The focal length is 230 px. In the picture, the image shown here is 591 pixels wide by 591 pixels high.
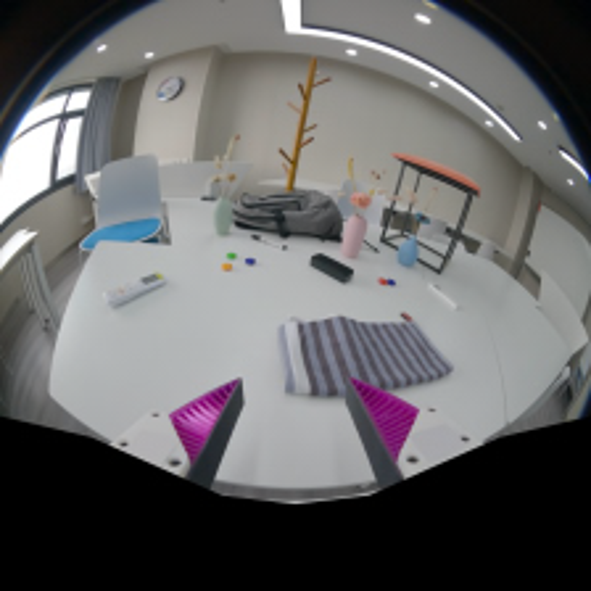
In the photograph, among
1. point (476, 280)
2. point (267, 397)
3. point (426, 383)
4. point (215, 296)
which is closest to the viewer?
point (267, 397)

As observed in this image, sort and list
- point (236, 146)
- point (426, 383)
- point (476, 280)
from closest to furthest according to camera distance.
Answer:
1. point (426, 383)
2. point (476, 280)
3. point (236, 146)

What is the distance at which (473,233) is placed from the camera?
2.629m

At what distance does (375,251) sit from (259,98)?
2.556 m

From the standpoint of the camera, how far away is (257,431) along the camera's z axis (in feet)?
0.895

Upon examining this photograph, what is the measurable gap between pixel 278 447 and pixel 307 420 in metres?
0.061

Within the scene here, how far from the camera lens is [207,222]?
2.977 ft

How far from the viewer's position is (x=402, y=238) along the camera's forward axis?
121.1 cm

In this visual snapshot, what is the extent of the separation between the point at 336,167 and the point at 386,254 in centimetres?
212.8

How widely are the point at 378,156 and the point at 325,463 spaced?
10.031 feet

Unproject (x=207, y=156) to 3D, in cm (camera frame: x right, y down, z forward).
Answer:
(-115.4, -179.1, 245.1)

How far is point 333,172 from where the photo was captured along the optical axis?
257.8 centimetres

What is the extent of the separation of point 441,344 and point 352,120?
2.806 m

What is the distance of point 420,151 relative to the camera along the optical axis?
2236 mm

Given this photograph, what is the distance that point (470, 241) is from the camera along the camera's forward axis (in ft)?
9.557

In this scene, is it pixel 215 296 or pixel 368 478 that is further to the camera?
pixel 215 296

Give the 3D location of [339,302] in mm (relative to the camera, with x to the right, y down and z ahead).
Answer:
(108, 18, 570)

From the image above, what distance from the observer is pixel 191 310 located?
0.452m

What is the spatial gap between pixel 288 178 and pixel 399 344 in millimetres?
1235

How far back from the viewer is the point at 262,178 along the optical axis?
263.5 centimetres

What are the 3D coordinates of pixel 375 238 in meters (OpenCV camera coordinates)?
(0.406, -0.284, 1.102)

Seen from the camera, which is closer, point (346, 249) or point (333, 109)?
point (346, 249)

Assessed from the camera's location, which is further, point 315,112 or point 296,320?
point 315,112
